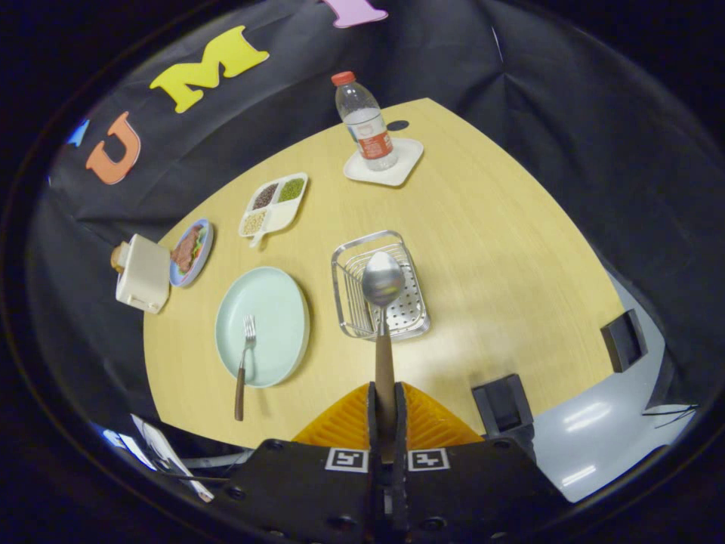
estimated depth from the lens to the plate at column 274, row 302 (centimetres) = 37
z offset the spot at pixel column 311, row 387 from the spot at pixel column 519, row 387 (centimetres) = 11
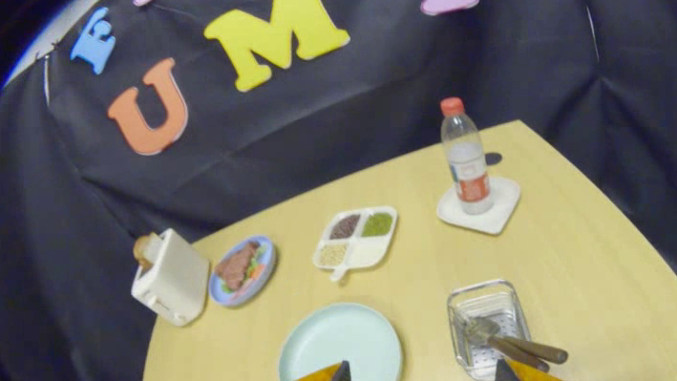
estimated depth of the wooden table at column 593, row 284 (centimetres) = 28
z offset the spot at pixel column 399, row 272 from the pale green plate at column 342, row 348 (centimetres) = 9
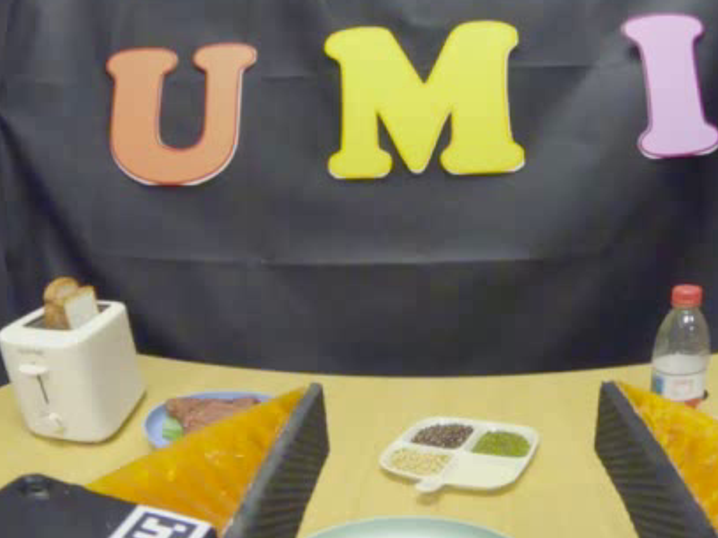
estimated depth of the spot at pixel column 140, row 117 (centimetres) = 103
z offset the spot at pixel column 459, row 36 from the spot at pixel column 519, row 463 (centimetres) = 37
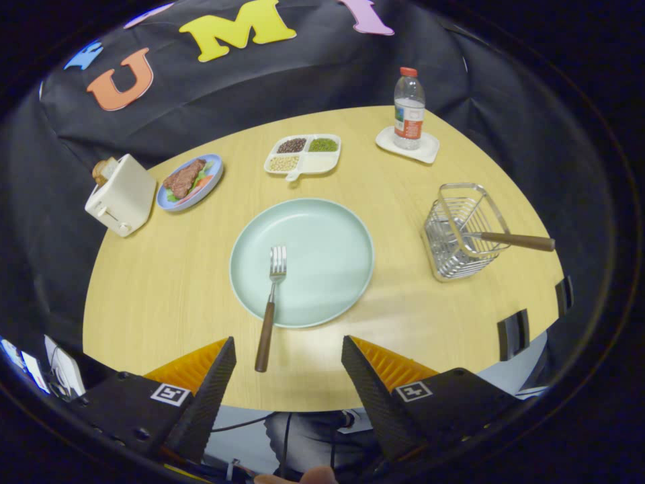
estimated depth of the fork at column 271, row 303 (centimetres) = 25
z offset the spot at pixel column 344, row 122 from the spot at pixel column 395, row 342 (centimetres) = 31
